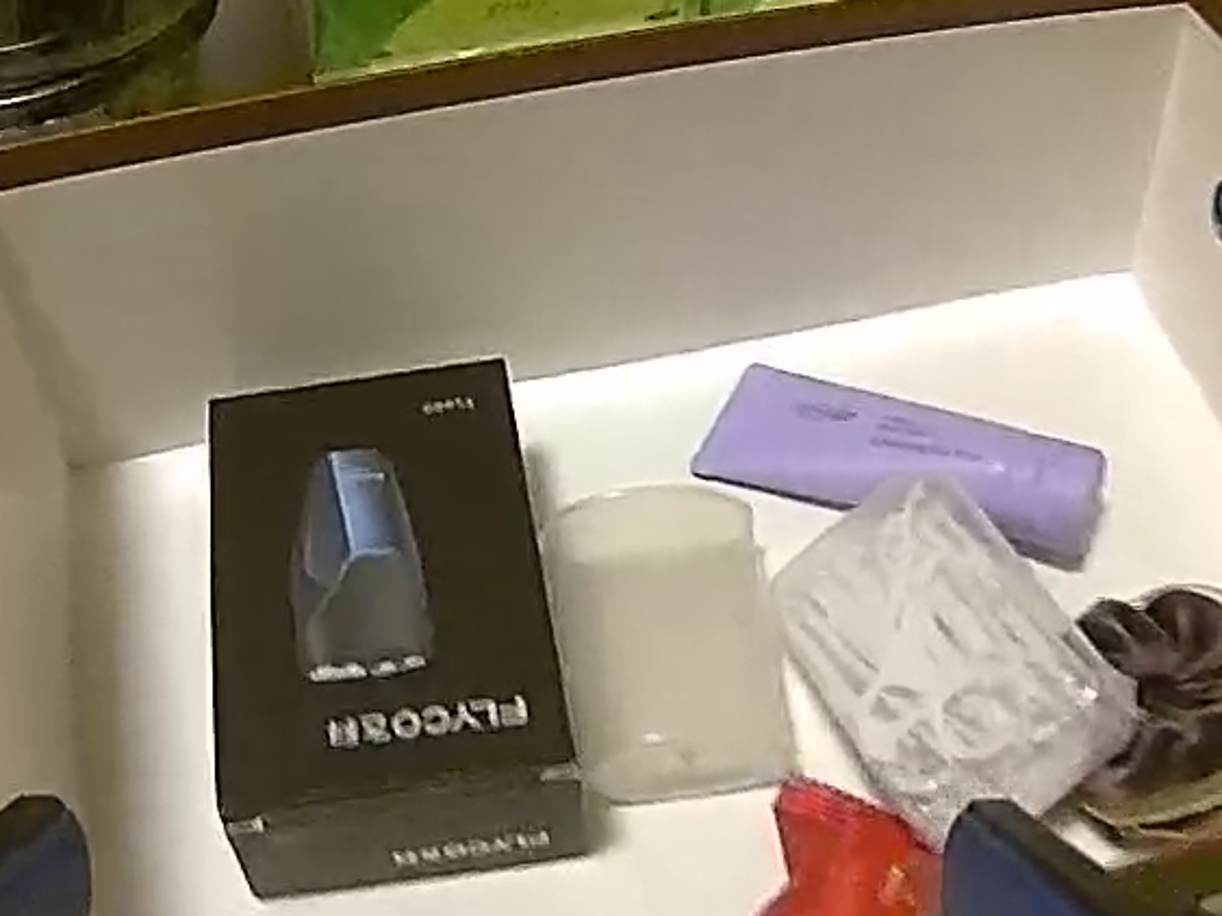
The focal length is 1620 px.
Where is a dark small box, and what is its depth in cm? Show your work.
Pixel: (387, 660)
Endpoints: (214, 657), (549, 603)
Apparent size = √((549 − 214)² + (657 − 603)²) = 339 px
Physical size ≈ 7.8 cm
Distance from the camera = focal length × physical size ÷ apparent size = 1620 × 7.8 ÷ 339 = 37.3 cm
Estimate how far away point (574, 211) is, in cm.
43.4
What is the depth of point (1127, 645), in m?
0.36
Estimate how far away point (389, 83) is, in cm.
39.8
